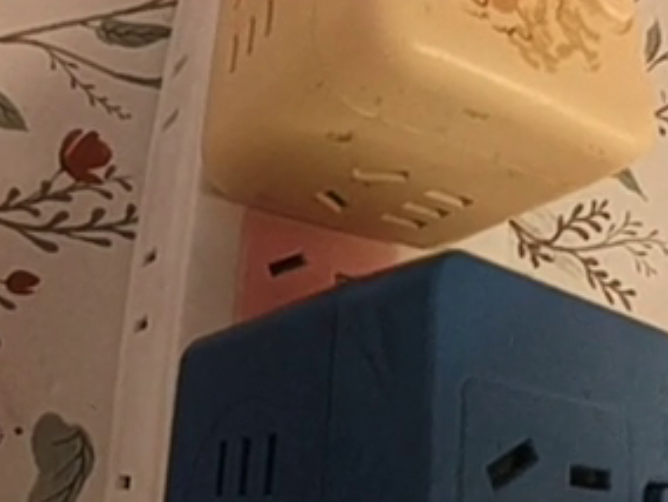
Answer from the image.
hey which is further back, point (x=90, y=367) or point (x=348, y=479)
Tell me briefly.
Comparing point (x=90, y=367) with point (x=348, y=479), the object at greater depth is point (x=90, y=367).
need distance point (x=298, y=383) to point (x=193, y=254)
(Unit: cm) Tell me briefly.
The 3D distance between point (x=298, y=383) and point (x=193, y=254) comes to 4.8 centimetres.
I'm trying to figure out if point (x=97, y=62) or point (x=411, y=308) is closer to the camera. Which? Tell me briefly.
Of point (x=97, y=62) and point (x=411, y=308), the lower depth value goes to point (x=411, y=308).
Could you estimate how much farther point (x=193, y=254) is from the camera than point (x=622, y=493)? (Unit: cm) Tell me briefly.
The camera's distance to point (x=193, y=254) is greater than its distance to point (x=622, y=493) by 4.7 centimetres.
